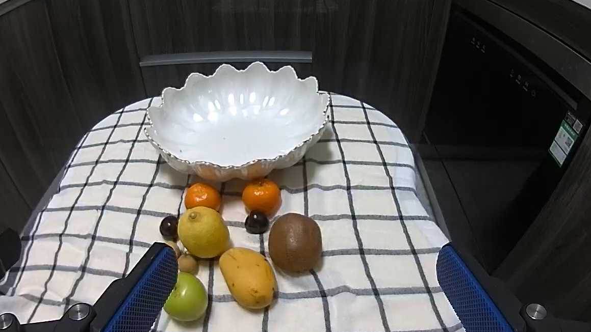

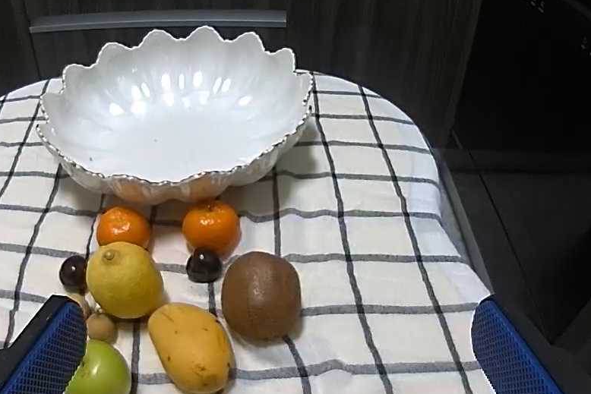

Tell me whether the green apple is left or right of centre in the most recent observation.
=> Left.
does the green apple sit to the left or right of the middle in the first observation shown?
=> Left.
